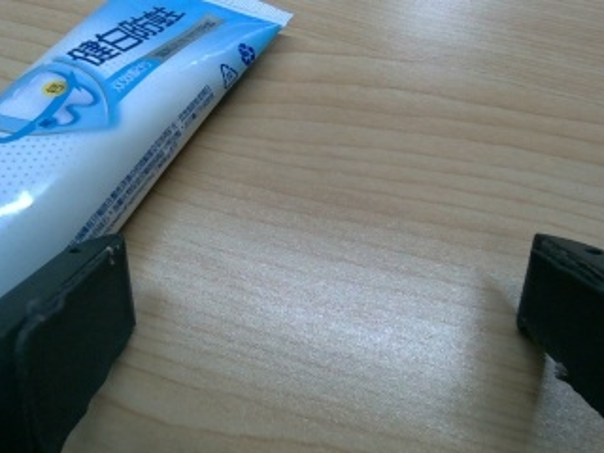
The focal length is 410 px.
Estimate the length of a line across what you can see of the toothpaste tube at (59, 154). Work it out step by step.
Physical size ≈ 4.1 cm
Endpoints: (4, 92), (121, 224)
Size in pixels = √((121 - 4)² + (224 - 92)²) = 176 px
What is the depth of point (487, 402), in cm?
9.2
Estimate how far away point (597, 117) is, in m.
0.13
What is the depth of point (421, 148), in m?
0.12
